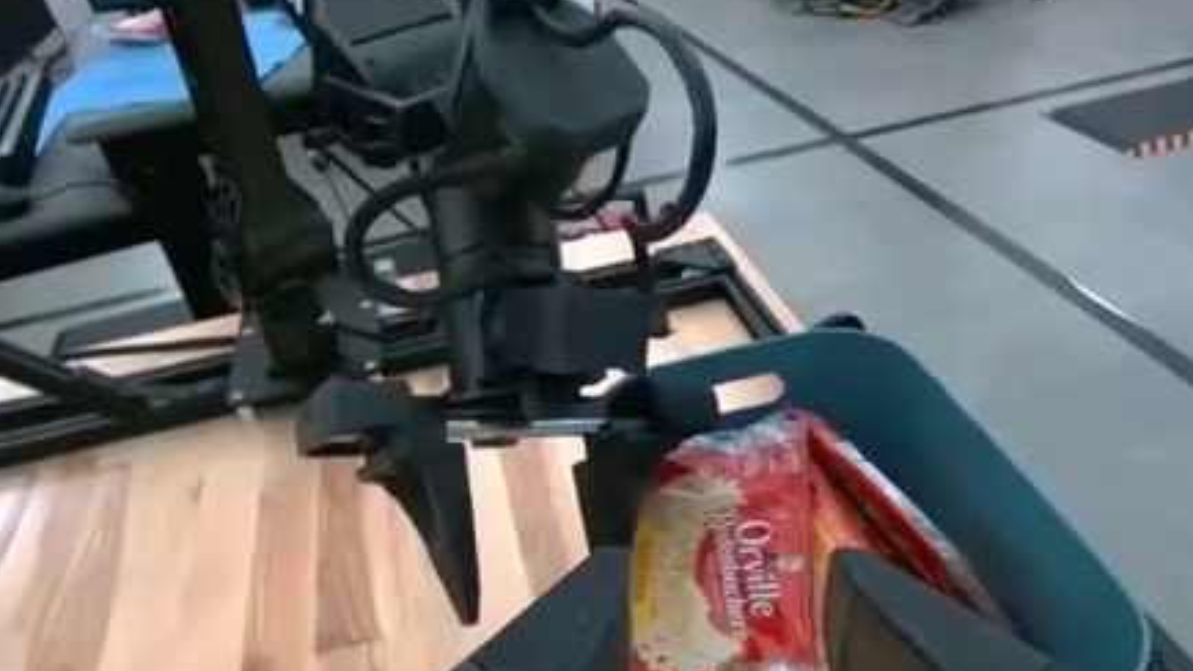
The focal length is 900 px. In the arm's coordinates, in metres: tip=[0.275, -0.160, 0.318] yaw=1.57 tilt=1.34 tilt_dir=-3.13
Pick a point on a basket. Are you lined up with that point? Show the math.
Basket: pixel (1023, 532)
Spot straight below the gripper: below the image
Gap right in the image ~ 0.159 m
Gap up in the image ~ 0.253 m
Image right, in the arm's axes = (cos(yaw), sin(yaw)) = (cos(1.57), sin(1.57)) = (0.001, 1.000)
Image up, in the arm's axes = (-sin(yaw), cos(yaw)) = (-1.000, 0.001)
Move = gap right * image right + gap up * image up = 0.159 * (0.001, 1.000) + 0.253 * (-1.000, 0.001) = (-0.253, 0.159) m
Target = tip + move = (0.275, -0.160) + (-0.253, 0.159) = (0.022, -0.001) m
Distance to move = sqrt((-0.253)**2 + 0.159**2) = 0.299 m
Lined up (within 0.02 m)? 0.299 >= 0.02, so no
